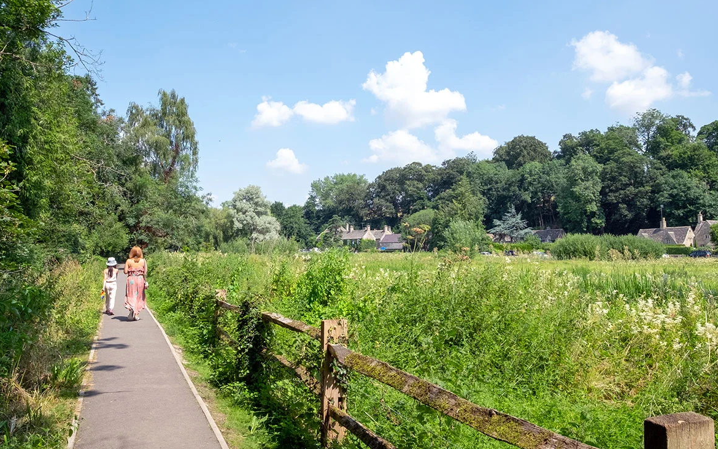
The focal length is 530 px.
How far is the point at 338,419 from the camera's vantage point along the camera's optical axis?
4622 millimetres

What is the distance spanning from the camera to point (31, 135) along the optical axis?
1409 cm

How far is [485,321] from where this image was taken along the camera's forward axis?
24.1ft

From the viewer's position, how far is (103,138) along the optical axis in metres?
37.2

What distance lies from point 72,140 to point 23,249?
28.3 feet

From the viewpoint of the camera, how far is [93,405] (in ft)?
22.3

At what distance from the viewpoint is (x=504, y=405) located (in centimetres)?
559

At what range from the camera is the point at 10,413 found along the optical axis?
503cm

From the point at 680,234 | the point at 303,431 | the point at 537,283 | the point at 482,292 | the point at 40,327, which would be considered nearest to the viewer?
the point at 303,431

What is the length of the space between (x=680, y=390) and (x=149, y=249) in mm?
40137

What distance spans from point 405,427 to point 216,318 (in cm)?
668

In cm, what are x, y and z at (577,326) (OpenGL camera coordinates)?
(315, -147, -774)

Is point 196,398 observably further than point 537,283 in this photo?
No

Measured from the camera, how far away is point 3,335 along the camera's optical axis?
14.2 feet

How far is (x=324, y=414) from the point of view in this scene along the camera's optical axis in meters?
4.86

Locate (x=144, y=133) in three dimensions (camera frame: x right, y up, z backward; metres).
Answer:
(-18.13, 7.70, -44.05)

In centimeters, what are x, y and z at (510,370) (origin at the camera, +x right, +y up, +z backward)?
(188, -182, -669)

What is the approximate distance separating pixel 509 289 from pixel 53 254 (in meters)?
17.0

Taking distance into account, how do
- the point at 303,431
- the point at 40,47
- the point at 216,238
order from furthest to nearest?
the point at 216,238, the point at 40,47, the point at 303,431

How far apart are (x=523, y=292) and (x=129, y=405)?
6.13 m

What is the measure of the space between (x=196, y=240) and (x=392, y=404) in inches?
1671

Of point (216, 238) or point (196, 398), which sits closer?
point (196, 398)

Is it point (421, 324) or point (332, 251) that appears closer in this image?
point (421, 324)
